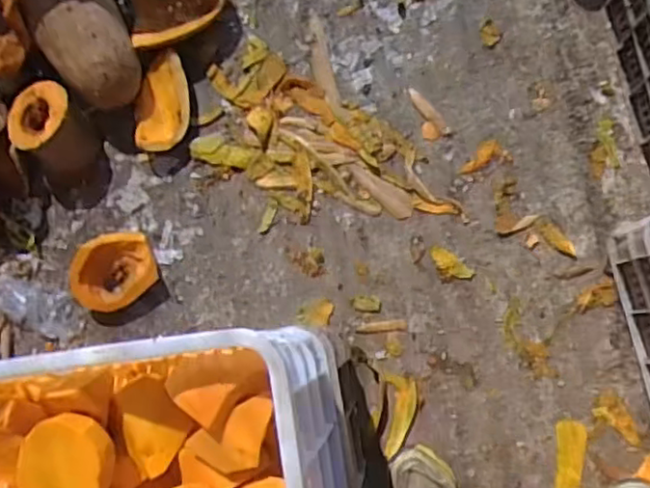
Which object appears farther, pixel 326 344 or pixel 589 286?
pixel 589 286

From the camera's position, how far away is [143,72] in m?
1.08

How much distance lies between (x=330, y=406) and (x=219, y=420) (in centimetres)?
19.8

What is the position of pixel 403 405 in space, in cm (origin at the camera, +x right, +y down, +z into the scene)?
(12.3, 25.2, 102.0)

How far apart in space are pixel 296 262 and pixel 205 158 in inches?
9.27

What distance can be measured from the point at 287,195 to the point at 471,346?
0.38 metres

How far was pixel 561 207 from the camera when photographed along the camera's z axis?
1.03m

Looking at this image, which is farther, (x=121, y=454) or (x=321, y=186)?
(x=321, y=186)

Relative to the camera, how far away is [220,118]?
110.9 cm

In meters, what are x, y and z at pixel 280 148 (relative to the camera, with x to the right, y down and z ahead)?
(-0.074, -0.159, 1.084)

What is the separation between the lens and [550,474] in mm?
990

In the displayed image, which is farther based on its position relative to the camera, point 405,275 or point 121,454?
point 405,275

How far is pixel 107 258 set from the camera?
107.0cm

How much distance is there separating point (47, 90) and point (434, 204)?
25.75 inches

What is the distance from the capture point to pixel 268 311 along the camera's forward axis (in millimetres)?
1067

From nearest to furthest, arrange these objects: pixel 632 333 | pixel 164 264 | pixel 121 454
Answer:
pixel 121 454 < pixel 632 333 < pixel 164 264

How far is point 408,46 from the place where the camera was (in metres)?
1.08

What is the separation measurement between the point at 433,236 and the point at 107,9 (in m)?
0.62

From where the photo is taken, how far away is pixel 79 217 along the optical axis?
1118 mm

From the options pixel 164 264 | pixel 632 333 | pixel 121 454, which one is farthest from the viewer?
pixel 164 264

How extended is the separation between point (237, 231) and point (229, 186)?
0.08 metres

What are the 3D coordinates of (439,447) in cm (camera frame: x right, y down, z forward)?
(17.5, 31.1, 100.2)

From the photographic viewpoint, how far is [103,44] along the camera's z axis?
1.02m
